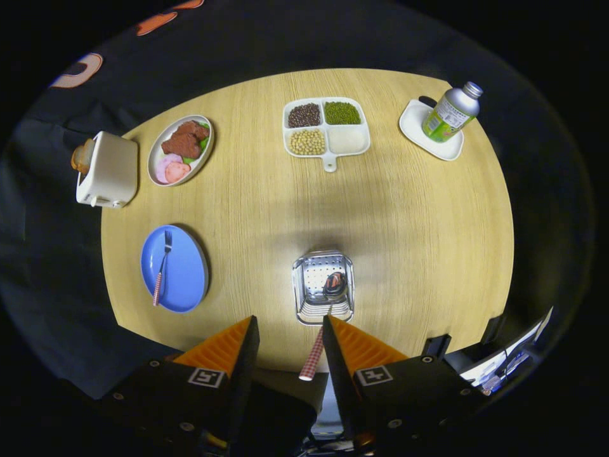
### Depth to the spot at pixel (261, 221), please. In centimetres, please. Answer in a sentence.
The range from the camera to the spot at pixel (261, 221) is 35.6 centimetres.

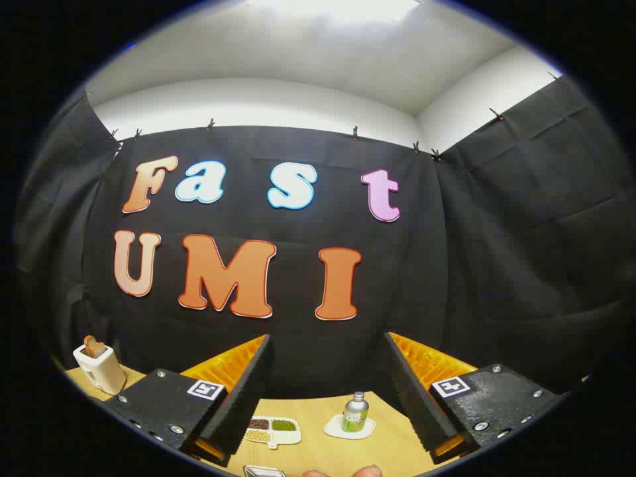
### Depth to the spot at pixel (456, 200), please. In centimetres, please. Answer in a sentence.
The range from the camera to the spot at pixel (456, 200) is 85.9 centimetres.

